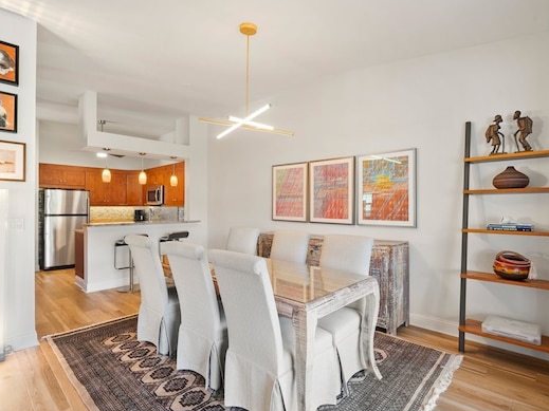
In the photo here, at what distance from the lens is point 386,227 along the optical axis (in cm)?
349

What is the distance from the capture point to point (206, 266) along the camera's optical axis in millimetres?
1934

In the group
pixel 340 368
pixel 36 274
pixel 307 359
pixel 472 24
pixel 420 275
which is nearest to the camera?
pixel 307 359

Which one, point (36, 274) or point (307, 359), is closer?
point (307, 359)

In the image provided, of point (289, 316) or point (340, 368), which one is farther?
point (340, 368)

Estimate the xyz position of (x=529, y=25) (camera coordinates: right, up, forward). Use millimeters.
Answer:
(2111, 1498, 2707)

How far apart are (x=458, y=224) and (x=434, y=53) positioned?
5.75ft

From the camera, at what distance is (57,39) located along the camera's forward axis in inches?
111

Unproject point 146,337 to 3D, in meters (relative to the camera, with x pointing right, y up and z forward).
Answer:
(-1.16, -1.19, 2.65)

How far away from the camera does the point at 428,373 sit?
2.38 meters

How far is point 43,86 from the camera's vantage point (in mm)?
3857

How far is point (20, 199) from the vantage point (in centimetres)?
249

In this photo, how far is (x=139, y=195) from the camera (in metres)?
7.18

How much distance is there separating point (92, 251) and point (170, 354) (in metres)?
2.60

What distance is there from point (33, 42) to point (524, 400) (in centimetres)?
464

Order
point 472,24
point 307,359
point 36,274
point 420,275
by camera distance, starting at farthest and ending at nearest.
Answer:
point 36,274 > point 420,275 > point 472,24 > point 307,359

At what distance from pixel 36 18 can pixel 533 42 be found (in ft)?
14.1

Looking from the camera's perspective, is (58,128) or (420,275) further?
(58,128)

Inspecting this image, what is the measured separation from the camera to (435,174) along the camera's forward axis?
10.6 feet

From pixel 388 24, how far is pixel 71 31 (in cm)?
284

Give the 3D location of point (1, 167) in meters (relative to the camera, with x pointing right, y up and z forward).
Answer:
(-2.28, 0.32, 2.38)

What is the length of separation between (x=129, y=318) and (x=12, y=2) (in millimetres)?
3072

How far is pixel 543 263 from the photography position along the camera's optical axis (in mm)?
2734
